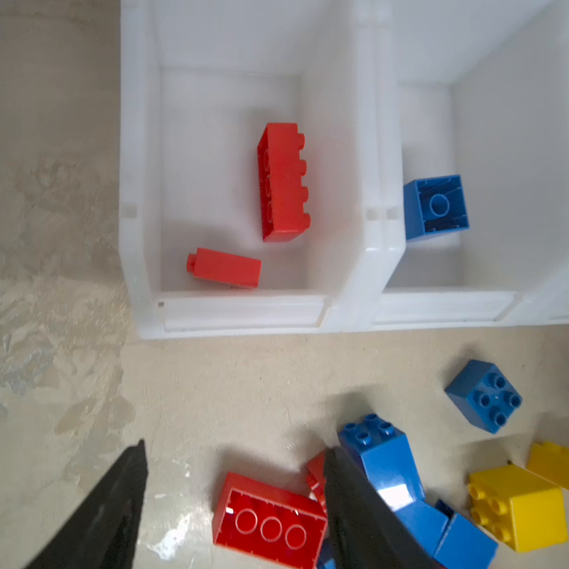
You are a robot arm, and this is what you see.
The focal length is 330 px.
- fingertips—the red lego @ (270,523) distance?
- 0.133 m.
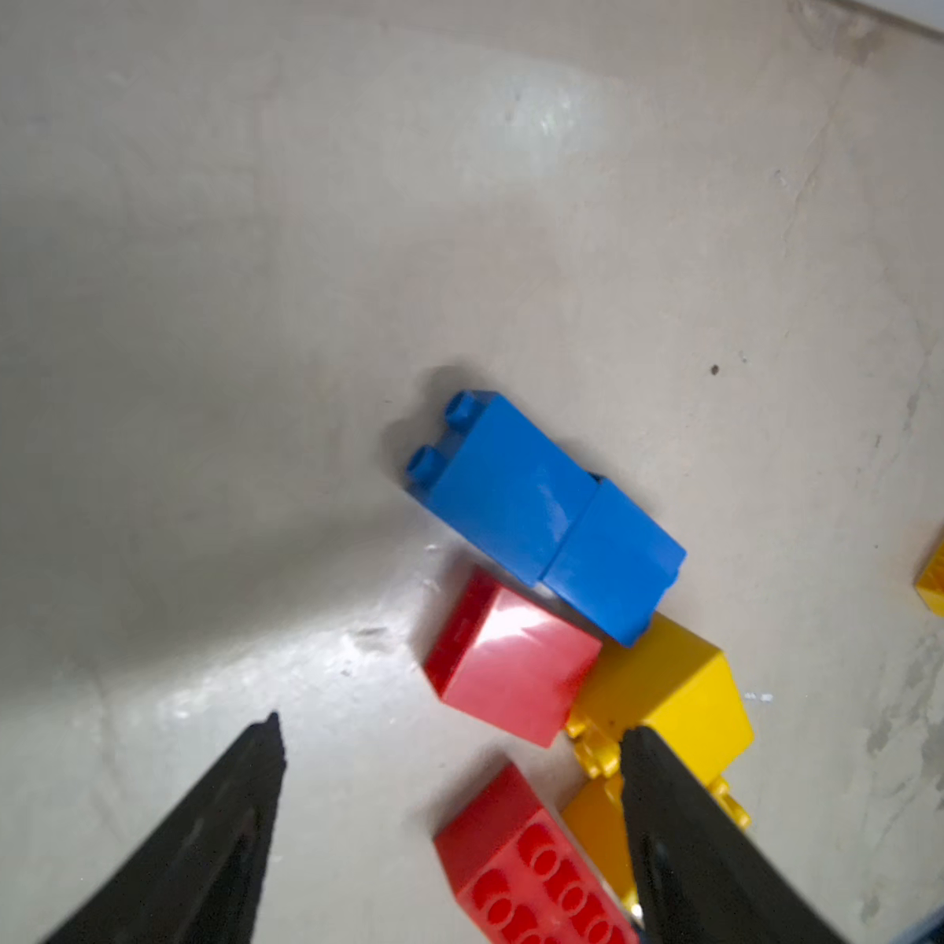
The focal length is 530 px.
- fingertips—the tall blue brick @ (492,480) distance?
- 0.060 m.
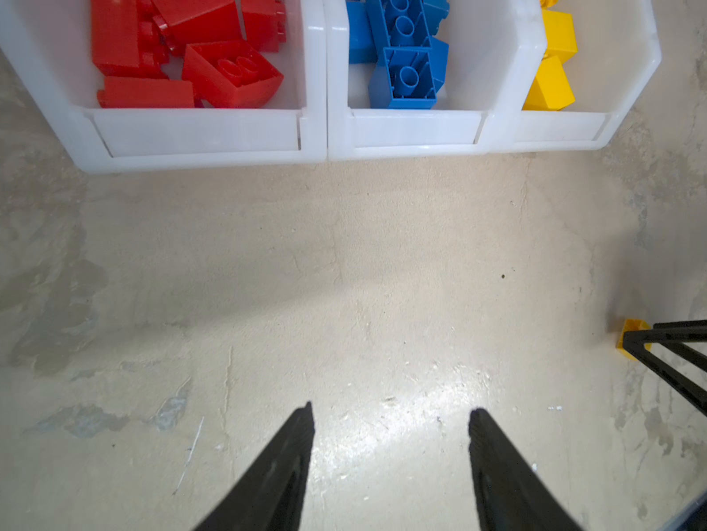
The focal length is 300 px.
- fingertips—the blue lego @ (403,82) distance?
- 0.179 m.
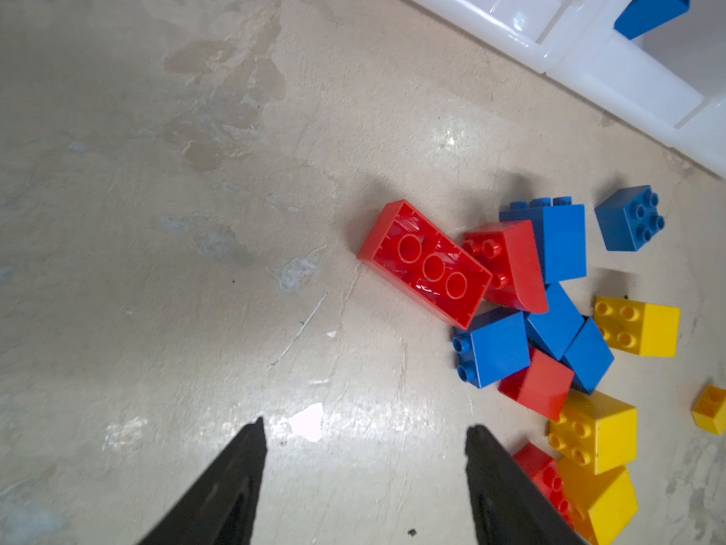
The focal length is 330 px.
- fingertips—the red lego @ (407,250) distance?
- 0.088 m.
